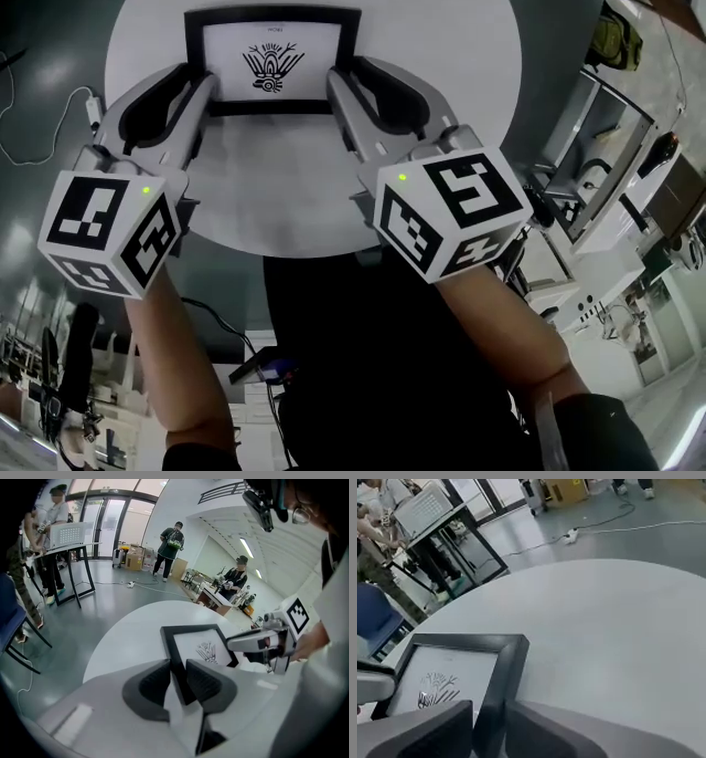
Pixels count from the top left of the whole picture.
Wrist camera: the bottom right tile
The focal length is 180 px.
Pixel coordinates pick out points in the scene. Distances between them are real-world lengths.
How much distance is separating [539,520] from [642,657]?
8.774 feet

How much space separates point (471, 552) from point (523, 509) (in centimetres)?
147.2

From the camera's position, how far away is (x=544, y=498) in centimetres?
255.2

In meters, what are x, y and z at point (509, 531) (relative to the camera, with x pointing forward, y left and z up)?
(2.626, 0.303, 1.363)

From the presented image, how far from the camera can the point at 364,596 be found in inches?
38.02

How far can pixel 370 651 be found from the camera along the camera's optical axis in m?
0.903

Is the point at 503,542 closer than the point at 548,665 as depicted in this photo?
No

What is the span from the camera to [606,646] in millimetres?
138

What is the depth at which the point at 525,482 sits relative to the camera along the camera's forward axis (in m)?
2.237

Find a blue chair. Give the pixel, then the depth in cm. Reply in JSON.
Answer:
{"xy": [369, 613], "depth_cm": 98.7}

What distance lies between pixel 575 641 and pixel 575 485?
2.732 metres

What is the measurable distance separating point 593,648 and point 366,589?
60.43 inches

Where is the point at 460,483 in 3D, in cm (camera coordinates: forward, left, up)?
(309.3, 139.3, 294.8)

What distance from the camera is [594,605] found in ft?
0.545

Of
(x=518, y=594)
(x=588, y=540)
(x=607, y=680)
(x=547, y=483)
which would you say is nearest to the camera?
(x=607, y=680)

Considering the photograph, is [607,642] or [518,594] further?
[518,594]

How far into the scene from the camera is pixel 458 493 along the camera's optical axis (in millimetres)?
3280

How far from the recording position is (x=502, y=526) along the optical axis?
2995 mm
